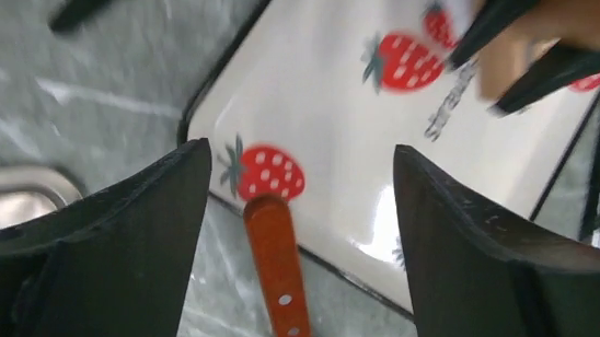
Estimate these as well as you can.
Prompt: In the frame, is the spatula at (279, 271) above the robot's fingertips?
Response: No.

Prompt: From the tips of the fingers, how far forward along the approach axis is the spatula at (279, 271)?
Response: 0.011 metres.

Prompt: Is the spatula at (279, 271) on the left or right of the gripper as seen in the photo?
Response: Left.

